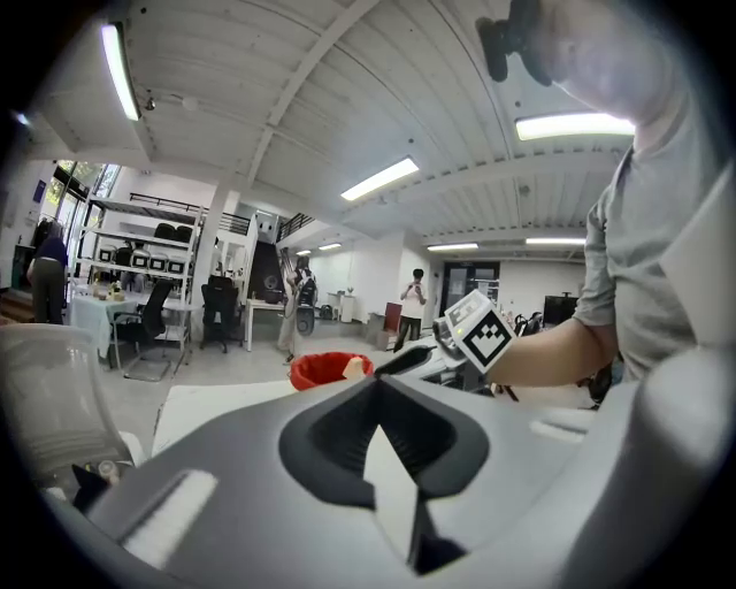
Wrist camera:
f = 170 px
the container at column 323, row 369 camera range: 43 cm
the point at column 324, row 347 camera range: 326 cm
the point at column 453, row 275 camera range: 504 cm
the point at column 268, row 324 camera range: 321 cm
the point at column 370, row 199 camera range: 301 cm
the point at column 276, row 358 camera range: 235 cm
